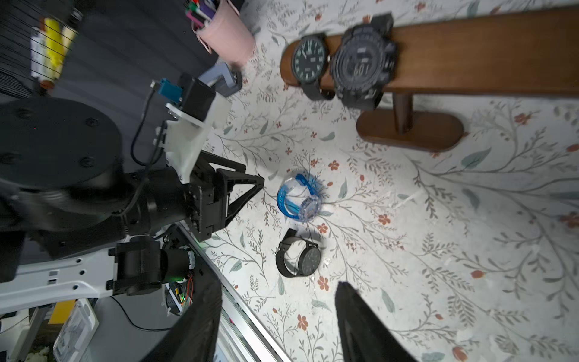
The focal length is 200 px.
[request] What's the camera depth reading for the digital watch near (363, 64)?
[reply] Measured from the camera, the digital watch near (363, 64) is 0.171 m away.
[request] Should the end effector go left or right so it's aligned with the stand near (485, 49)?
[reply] Aligning the TCP with the stand near (485, 49) requires a shift to the right.
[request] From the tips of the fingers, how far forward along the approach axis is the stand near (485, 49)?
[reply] The along-axis distance from the fingertips to the stand near (485, 49) works out to 0.098 m.
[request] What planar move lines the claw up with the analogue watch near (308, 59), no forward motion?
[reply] The in-plane displacement between the gripper axis and the analogue watch near (308, 59) amounts to 0.027 m to the right and 0.096 m up.
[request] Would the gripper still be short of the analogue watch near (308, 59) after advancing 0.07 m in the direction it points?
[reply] Yes
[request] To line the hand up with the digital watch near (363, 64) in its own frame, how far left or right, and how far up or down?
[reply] Aligning the claw with the digital watch near (363, 64) in the tool frame takes 0.069 m to the right and 0.091 m up.
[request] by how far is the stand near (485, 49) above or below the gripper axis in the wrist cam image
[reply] From the hand camera's perspective, the stand near (485, 49) is offset from the gripper centerline by 0.099 m up.
